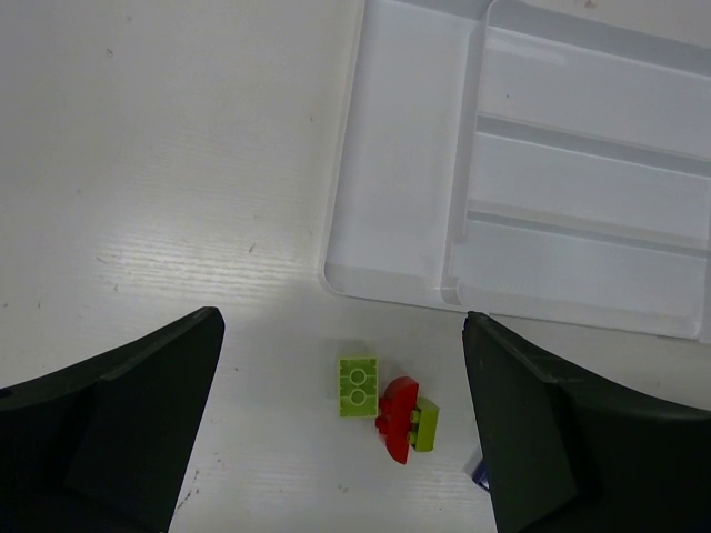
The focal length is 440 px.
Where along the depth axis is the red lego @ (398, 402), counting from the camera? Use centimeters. 33.6 centimeters, roughly.
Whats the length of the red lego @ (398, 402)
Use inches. I'd say 2.3 inches.
